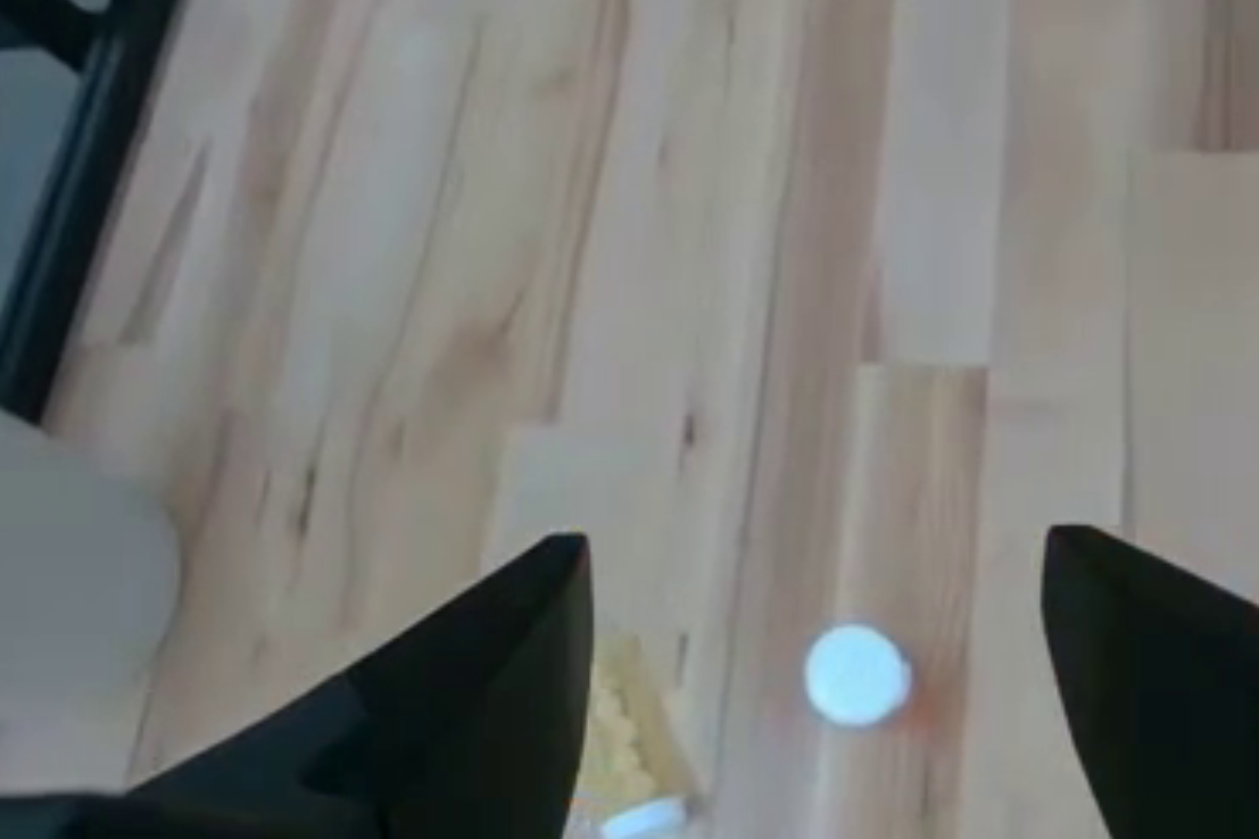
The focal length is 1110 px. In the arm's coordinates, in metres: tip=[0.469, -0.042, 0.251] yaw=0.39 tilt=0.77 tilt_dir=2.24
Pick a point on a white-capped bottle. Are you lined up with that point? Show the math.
White-capped bottle: at (861, 680)
Spot straight below the gripper: (966, 754)
Offset right in the picture ~ -0.023 m
Offset up in the picture ~ 0.016 m
Picture right, in the arm's axes = (cos(yaw), sin(yaw)) = (cos(0.39), sin(0.39)) = (0.925, 0.380)
Picture up, in the arm's axes = (-sin(yaw), cos(yaw)) = (-0.380, 0.925)
Move = offset right * picture right + offset up * picture up = -0.023 * (0.925, 0.380) + 0.016 * (-0.380, 0.925) = (-0.027, 0.006) m
Target = tip + move = (0.469, -0.042) + (-0.027, 0.006) = (0.442, -0.036) m
Distance to move = sqrt((-0.027)**2 + 0.006**2) = 0.028 m
Lined up (within 0.02 m)? 0.028 >= 0.02, so no
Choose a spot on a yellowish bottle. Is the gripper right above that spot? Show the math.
Yellowish bottle: at (626, 745)
Spot straight below the gripper: (966, 754)
Offset right in the picture ~ -0.111 m
Offset up in the picture ~ 0.004 m
Picture right, in the arm's axes = (cos(yaw), sin(yaw)) = (cos(0.39), sin(0.39)) = (0.925, 0.380)
Picture up, in the arm's axes = (-sin(yaw), cos(yaw)) = (-0.380, 0.925)
Move = offset right * picture right + offset up * picture up = -0.111 * (0.925, 0.380) + 0.004 * (-0.380, 0.925) = (-0.104, -0.038) m
Target = tip + move = (0.469, -0.042) + (-0.104, -0.038) = (0.365, -0.080) m
Distance to move = sqrt((-0.104)**2 + (-0.038)**2) = 0.111 m
Lined up (within 0.02 m)? 0.111 >= 0.02, so no
